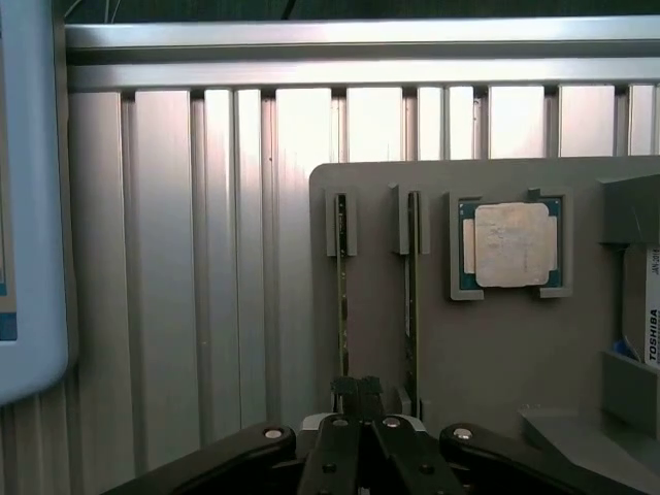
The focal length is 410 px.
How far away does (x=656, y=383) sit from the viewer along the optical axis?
0.620ft

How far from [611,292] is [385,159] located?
0.145 metres

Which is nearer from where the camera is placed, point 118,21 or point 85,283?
point 85,283

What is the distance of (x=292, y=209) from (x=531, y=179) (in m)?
0.133

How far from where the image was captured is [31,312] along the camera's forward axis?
7.75 inches

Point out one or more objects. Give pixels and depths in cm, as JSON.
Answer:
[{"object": "slatted metal desk", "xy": [206, 258], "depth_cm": 23.1}, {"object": "ram", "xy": [342, 299], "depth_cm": 21.5}, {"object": "hard drive", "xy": [651, 321], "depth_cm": 19.6}, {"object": "processor", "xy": [509, 243], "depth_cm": 20.9}, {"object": "grey holder", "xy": [495, 350], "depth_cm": 22.5}]

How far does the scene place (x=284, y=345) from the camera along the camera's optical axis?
0.757 ft

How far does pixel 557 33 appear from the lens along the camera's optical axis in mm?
224

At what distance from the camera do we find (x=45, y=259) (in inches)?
7.76

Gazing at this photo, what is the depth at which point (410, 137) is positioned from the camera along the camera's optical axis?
0.229m

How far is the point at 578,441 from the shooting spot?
0.199 metres

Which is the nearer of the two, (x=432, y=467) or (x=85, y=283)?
(x=432, y=467)

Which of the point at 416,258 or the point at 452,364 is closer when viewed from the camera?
the point at 416,258

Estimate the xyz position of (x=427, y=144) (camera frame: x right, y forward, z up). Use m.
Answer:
(0.055, 0.227, 0.060)

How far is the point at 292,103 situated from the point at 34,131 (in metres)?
0.129

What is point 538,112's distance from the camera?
0.226 metres

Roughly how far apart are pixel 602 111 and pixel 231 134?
20.9 cm

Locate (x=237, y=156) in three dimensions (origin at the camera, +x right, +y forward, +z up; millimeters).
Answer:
(-51, 229, 54)
